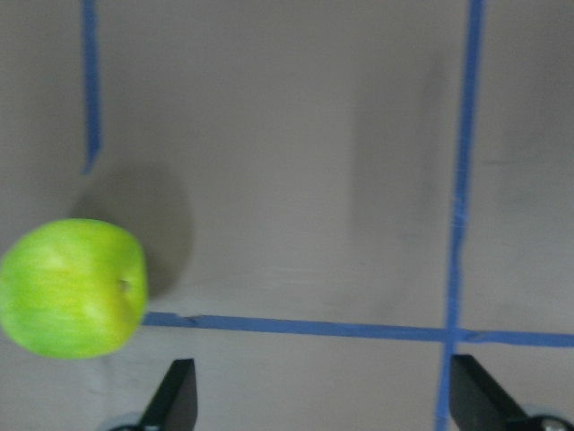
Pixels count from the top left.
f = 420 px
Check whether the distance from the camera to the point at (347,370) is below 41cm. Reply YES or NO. YES.
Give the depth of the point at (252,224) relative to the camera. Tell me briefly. From where the picture was taken, the point at (252,224) is about 28.1cm away.
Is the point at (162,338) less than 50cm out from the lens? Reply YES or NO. YES.
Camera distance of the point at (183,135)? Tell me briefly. The camera is separated from the point at (183,135) by 27.3cm.
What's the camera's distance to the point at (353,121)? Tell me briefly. In this image, the depth of the point at (353,121) is roughly 26.9cm.
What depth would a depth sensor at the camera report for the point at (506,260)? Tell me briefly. In this image, the depth of the point at (506,260) is roughly 28.0cm.
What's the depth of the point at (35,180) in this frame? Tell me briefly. Seen from the camera, the point at (35,180) lies at a depth of 28.1cm.
